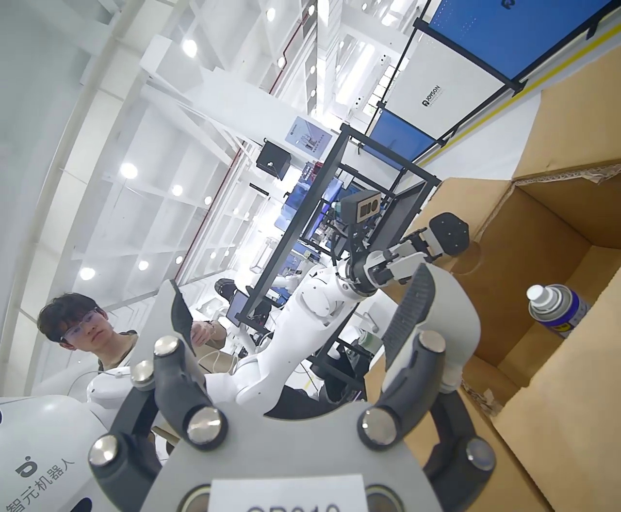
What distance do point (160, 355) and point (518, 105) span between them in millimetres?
2924

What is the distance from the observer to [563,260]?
310 mm

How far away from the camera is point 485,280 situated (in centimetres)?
32.8

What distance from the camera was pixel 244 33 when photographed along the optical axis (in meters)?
3.49

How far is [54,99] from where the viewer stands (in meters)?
2.50

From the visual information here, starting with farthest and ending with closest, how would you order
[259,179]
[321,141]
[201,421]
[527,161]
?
[259,179] > [321,141] > [527,161] > [201,421]

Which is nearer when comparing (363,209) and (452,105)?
(363,209)

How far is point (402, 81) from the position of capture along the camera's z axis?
260.7 centimetres

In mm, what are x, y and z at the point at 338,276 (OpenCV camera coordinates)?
(58, 31, 398)

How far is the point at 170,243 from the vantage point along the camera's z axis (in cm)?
486.6

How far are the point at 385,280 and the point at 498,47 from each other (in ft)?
9.16

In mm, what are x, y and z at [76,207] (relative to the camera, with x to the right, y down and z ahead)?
(-3057, -720, 3048)

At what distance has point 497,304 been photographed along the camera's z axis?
33.2 centimetres

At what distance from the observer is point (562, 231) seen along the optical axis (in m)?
0.30

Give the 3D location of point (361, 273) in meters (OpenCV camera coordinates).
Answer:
(0.085, 0.022, 0.351)

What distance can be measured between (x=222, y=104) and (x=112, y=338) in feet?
12.78

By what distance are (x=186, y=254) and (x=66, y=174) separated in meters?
2.63

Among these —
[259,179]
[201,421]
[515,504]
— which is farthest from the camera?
[259,179]

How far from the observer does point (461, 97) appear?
236.2cm

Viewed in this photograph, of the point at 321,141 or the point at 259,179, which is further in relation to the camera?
the point at 259,179

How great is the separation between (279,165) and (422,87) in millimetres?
2179

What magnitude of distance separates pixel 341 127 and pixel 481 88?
2.47m

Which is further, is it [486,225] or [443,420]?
[486,225]
